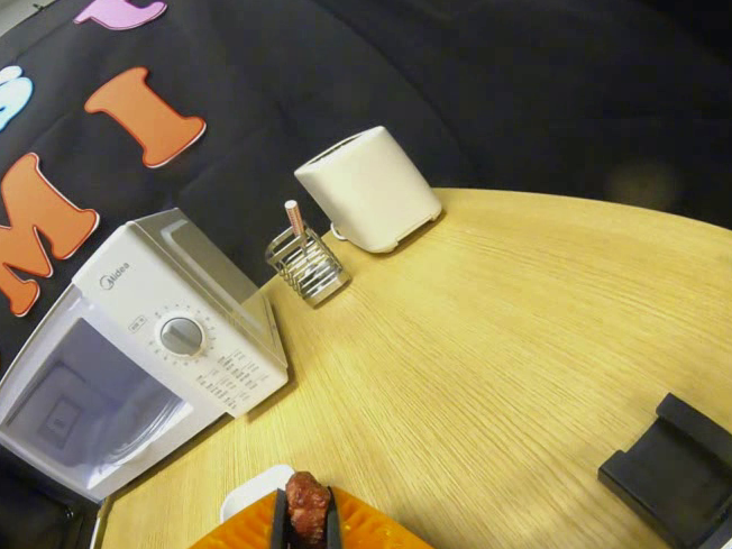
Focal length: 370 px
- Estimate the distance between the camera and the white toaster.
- 0.412 m
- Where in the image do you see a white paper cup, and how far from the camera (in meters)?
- can't see any white paper cup
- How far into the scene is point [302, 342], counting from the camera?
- 0.415 m
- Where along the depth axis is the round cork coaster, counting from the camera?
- not visible
